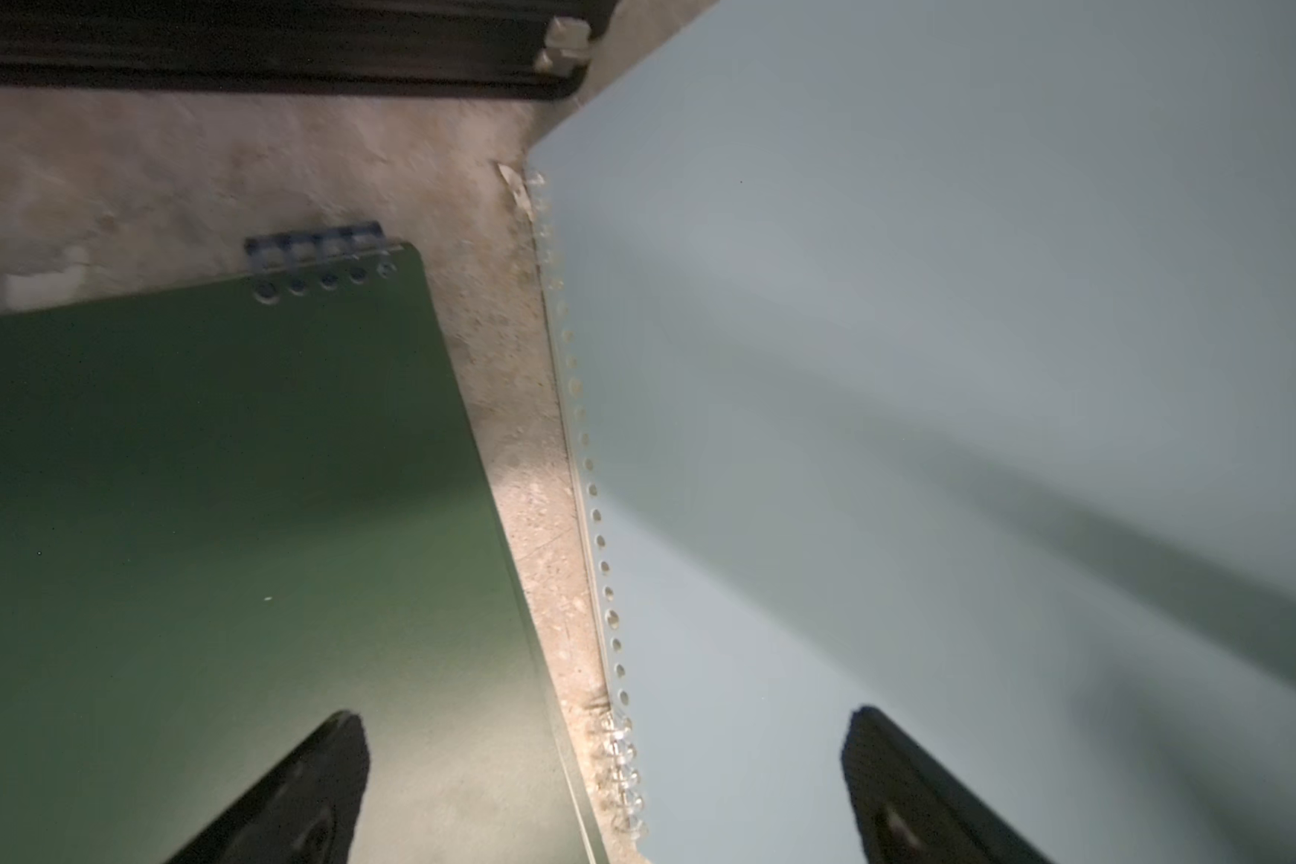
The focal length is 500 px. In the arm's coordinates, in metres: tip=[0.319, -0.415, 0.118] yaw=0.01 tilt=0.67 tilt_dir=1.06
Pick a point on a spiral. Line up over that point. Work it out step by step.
Spiral: pixel (622, 749)
Going straight down, the gripper lands at: (505, 612)
Gap right in the picture ~ 0.048 m
Gap up in the picture ~ -0.055 m
Picture right, in the arm's axes = (cos(yaw), sin(yaw)) = (cos(0.01), sin(0.01)) = (1.000, 0.010)
Picture up, in the arm's axes = (-sin(yaw), cos(yaw)) = (-0.010, 1.000)
Move = gap right * picture right + gap up * picture up = 0.048 * (1.000, 0.010) + (-0.055) * (-0.010, 1.000) = (0.049, -0.055) m
Goal = tip + move = (0.319, -0.415) + (0.049, -0.055) = (0.368, -0.470) m
Distance to move = sqrt(0.049**2 + (-0.055)**2) = 0.074 m
Lined up before moving (within 0.02 m)? 0.074 >= 0.02, so no
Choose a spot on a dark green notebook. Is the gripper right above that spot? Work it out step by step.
Dark green notebook: pixel (208, 528)
Going straight down, the gripper lands at: (505, 612)
Gap right in the picture ~ -0.096 m
Gap up in the picture ~ 0.032 m
Picture right, in the arm's axes = (cos(yaw), sin(yaw)) = (cos(0.01), sin(0.01)) = (1.000, 0.010)
Picture up, in the arm's axes = (-sin(yaw), cos(yaw)) = (-0.010, 1.000)
Move = gap right * picture right + gap up * picture up = -0.096 * (1.000, 0.010) + 0.032 * (-0.010, 1.000) = (-0.096, 0.031) m
Goal = tip + move = (0.319, -0.415) + (-0.096, 0.031) = (0.223, -0.384) m
Distance to move = sqrt((-0.096)**2 + 0.031**2) = 0.101 m
Lined up (within 0.02 m)? 0.101 >= 0.02, so no
